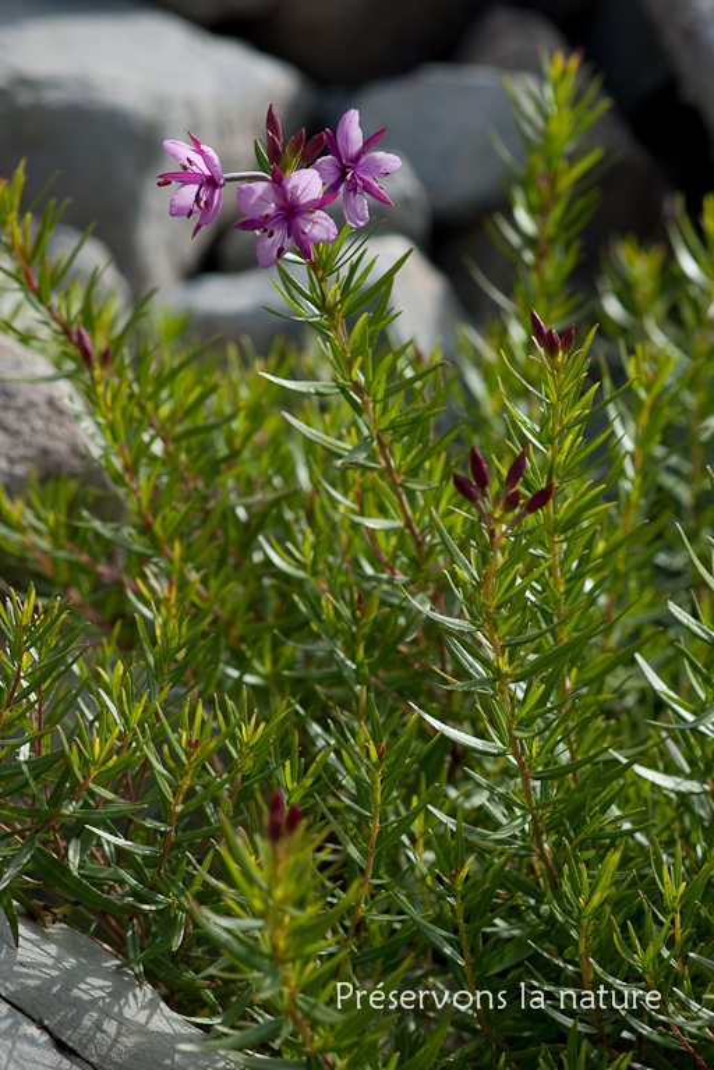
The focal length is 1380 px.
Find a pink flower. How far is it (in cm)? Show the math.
Location: (356, 167)
Endpoints: (347, 112), (363, 226)
Size in the image = √((363 - 347)² + (226 - 112)²) = 115 px
Actual size ≈ 3.0 cm
Distance = focal length × actual size / size in the image = 1380 × 3.0 / 115 = 36.0 cm
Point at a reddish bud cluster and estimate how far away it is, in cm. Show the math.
Location: (508, 489)
Endpoints: (453, 474), (550, 499)
Size in the image = √((550 - 453)² + (499 - 474)²) = 100 px
Actual size ≈ 2.4 cm
Distance = focal length × actual size / size in the image = 1380 × 2.4 / 100 = 33.1 cm
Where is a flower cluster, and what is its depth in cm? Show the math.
Location: (286, 185)
Endpoints: (172, 197), (400, 163)
Size in the image = √((400 - 172)² + (197 - 163)²) = 231 px
Actual size ≈ 5.9 cm
Distance = focal length × actual size / size in the image = 1380 × 5.9 / 231 = 35.2 cm
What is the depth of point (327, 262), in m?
0.370
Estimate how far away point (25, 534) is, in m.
0.518
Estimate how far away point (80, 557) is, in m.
0.510
